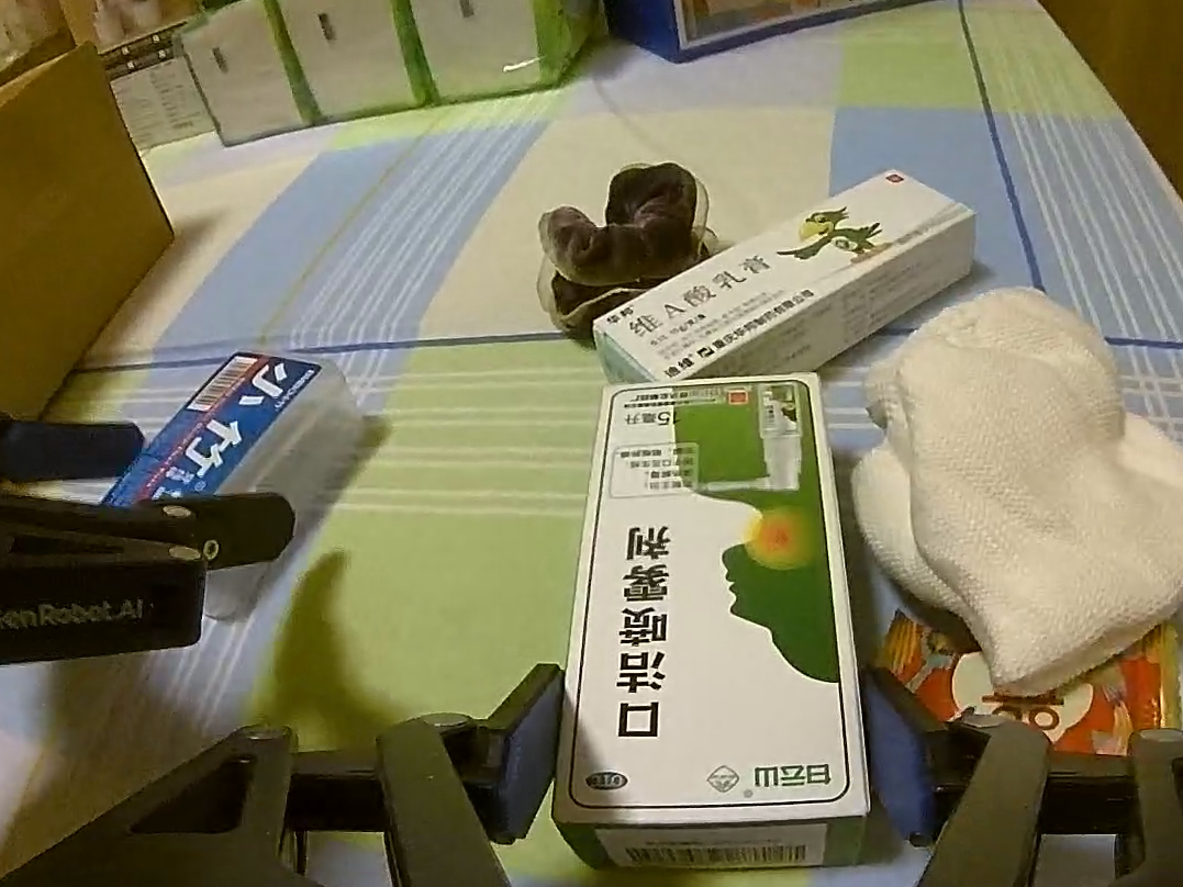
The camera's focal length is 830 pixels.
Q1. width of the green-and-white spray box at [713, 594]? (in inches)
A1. Probably around 2.2 in.

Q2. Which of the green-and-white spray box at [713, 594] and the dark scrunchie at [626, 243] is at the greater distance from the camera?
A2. That would be the dark scrunchie.

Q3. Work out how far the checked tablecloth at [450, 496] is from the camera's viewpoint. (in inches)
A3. 9.2 in.

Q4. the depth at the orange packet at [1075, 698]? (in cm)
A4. 15.6 cm from the camera.

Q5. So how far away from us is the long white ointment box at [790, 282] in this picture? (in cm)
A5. It's 23.8 cm away.

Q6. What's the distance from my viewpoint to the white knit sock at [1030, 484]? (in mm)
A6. The depth is 162 mm.

